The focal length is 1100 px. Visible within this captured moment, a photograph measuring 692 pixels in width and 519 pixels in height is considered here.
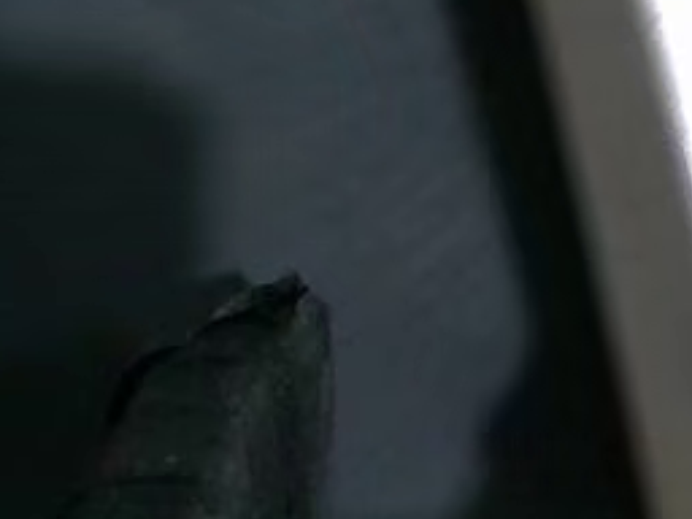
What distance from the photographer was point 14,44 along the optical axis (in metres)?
0.11

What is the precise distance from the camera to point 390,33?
0.12 m

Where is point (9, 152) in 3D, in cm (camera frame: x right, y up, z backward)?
(-3.3, 1.1, -11.2)

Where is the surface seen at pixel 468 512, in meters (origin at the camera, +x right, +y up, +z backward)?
(0.015, -0.030, -0.128)

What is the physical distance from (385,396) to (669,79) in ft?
0.16

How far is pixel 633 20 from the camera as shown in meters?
0.11

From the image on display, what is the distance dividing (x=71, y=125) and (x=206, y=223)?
0.02 m

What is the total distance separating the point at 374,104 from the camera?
12.4cm

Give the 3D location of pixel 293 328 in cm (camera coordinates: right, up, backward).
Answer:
(-0.4, -0.6, -9.1)

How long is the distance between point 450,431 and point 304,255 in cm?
2.7

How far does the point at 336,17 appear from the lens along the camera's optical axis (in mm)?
123

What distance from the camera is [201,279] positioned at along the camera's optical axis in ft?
0.39

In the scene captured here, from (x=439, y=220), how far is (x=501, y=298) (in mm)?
12

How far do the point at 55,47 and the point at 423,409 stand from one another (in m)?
0.06

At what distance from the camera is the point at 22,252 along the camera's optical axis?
112 mm

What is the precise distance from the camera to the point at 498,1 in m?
0.13

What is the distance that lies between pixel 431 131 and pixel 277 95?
1.8 centimetres

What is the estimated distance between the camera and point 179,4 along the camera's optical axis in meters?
0.12
